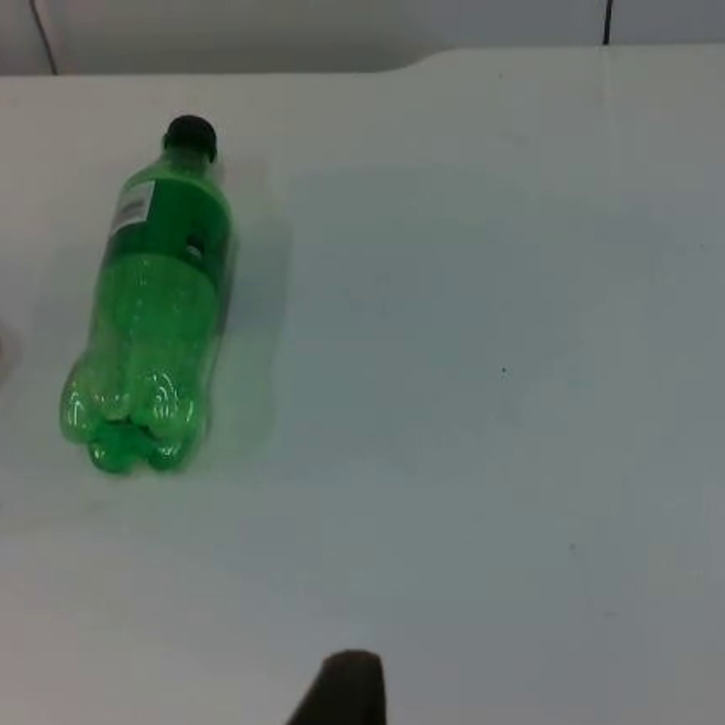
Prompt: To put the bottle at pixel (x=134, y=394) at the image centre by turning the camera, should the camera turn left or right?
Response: left

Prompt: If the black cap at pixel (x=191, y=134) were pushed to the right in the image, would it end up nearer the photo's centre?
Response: yes

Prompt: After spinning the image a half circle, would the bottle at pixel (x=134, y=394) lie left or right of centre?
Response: right

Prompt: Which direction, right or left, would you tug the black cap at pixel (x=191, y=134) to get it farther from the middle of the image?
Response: left

